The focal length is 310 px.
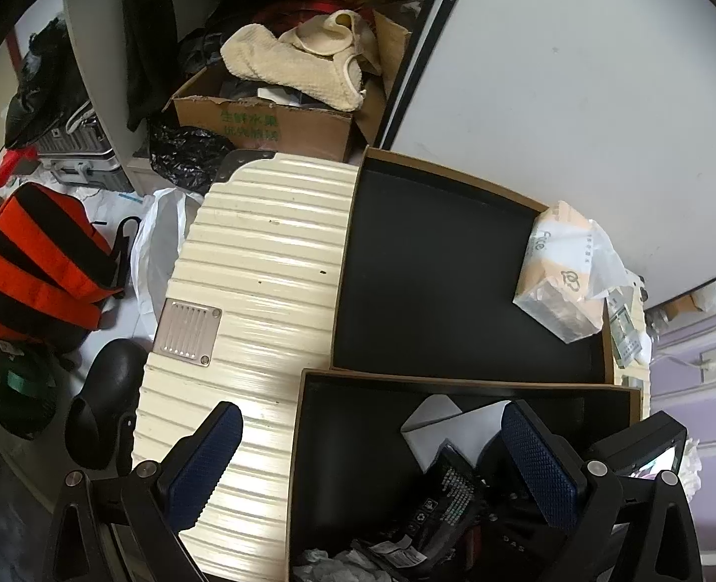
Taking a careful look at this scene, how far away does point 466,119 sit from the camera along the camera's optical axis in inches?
11.42

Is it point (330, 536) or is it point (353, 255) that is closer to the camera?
point (330, 536)

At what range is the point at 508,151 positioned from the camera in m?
0.309

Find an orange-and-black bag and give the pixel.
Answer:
[34, 260]

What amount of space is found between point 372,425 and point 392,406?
0.021 metres

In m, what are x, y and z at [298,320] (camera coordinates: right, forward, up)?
(-0.048, 0.244, -0.024)

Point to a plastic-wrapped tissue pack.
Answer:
[563, 270]

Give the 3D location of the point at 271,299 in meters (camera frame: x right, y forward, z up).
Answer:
(-0.072, 0.248, -0.007)

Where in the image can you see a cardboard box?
(264,119)

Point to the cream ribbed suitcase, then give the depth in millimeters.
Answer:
[250, 275], 252 millimeters

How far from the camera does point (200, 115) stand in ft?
1.360

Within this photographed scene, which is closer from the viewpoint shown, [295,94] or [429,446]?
[429,446]

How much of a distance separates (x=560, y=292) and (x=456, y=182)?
161 millimetres

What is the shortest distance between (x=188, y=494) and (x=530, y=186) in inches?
17.26

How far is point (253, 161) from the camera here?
302 millimetres

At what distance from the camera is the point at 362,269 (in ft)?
0.869

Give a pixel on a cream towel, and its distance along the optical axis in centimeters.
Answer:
(293, 60), 35.1 centimeters

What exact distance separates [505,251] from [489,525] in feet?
0.887

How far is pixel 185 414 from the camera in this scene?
0.201 m

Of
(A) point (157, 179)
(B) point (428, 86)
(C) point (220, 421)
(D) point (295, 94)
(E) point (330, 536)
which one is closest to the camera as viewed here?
(C) point (220, 421)

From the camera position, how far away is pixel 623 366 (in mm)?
280

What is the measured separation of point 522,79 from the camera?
0.721 ft
